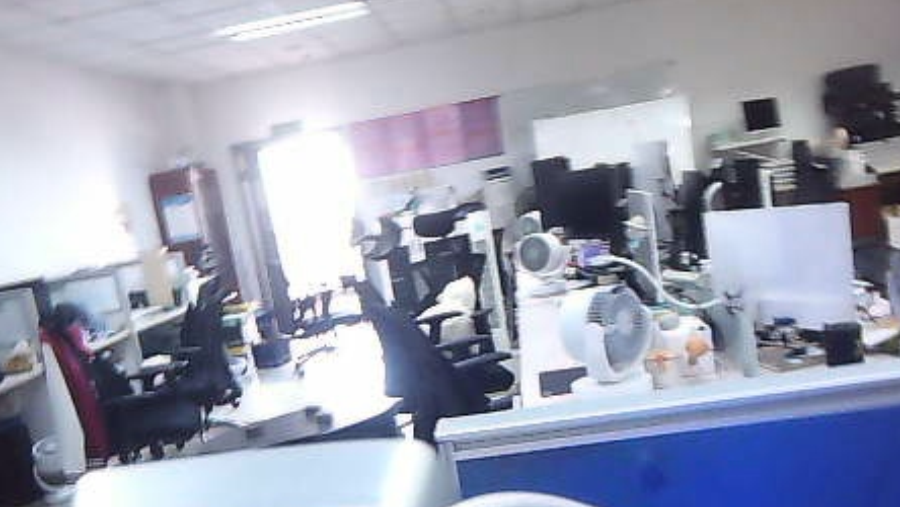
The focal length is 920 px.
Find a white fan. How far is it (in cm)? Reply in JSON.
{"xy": [609, 327], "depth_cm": 235.7}
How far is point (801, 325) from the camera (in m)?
2.399
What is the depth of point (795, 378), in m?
0.615
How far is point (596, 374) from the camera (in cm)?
234.7
